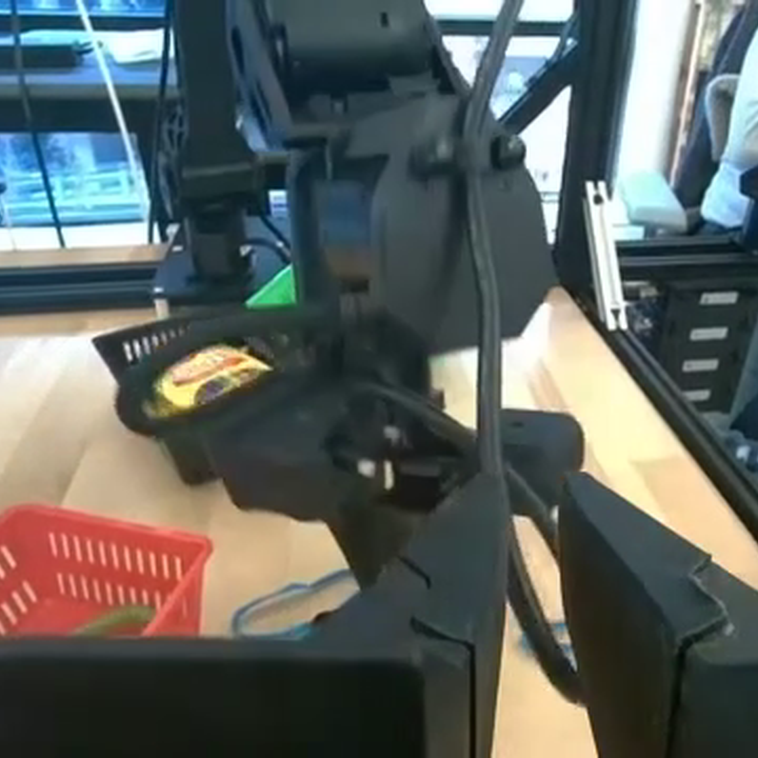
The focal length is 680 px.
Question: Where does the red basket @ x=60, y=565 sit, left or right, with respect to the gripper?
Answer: Left, no doubt.

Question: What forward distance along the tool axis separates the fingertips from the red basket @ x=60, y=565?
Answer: About 0.200 m.

